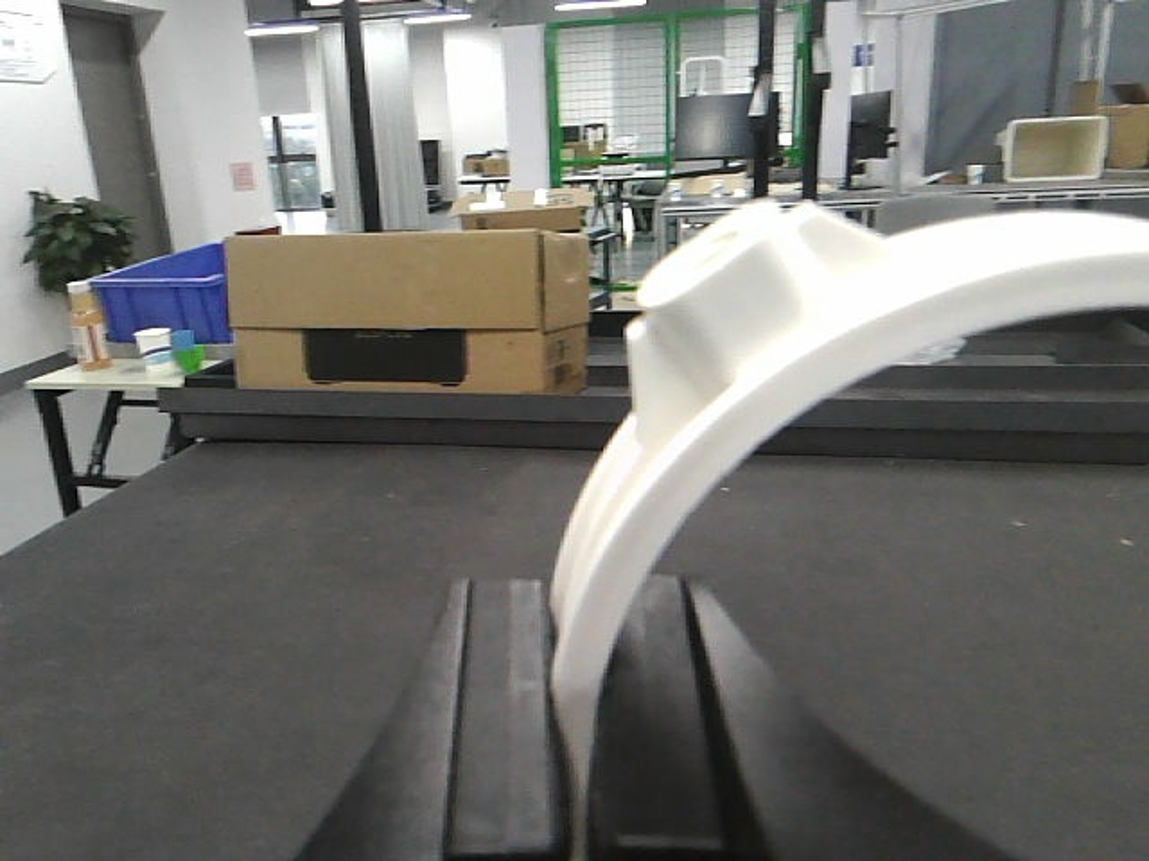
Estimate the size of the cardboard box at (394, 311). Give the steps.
Actual size ~ 49.3 cm
Opposite edges: (230, 311), (587, 311)
Apparent size = 587 - 230 = 357 px
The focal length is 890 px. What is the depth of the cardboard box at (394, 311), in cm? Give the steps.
Distance = focal length * actual size / apparent size = 890 * 49.3 / 357 = 122.9 cm
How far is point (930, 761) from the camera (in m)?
0.589
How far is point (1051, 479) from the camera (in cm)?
98.5
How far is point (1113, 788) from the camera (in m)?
0.558
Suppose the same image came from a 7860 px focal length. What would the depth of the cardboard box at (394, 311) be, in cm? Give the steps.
Distance = focal length * actual size / apparent size = 7860 * 49.3 / 357 = 1085.4 cm
